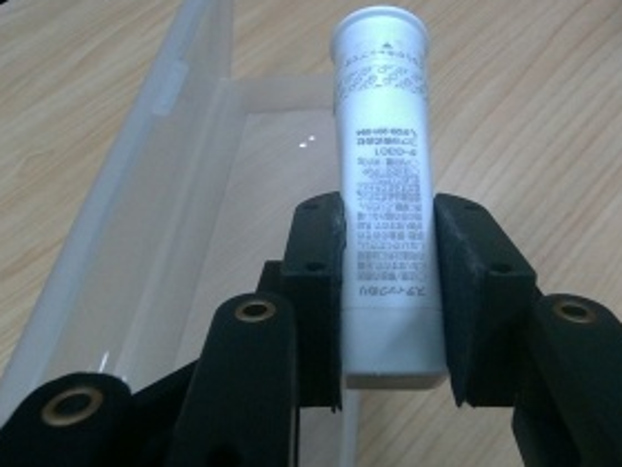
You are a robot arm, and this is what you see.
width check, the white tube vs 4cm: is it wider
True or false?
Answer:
false
